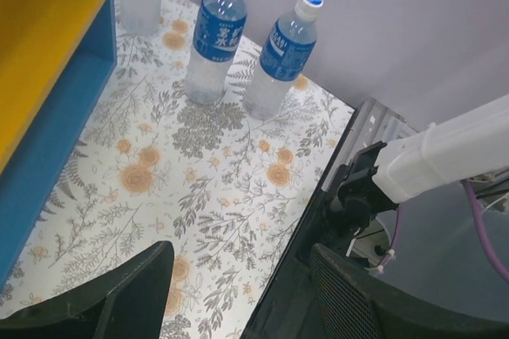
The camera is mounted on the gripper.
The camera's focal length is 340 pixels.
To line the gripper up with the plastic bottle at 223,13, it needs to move 2.5 centimeters to the left.
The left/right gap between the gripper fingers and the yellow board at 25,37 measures 22.8 centimeters to the left.
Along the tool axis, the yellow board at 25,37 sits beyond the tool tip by 28.1 centimeters.
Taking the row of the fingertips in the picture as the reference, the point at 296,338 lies below it.
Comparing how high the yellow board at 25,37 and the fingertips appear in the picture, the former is higher.
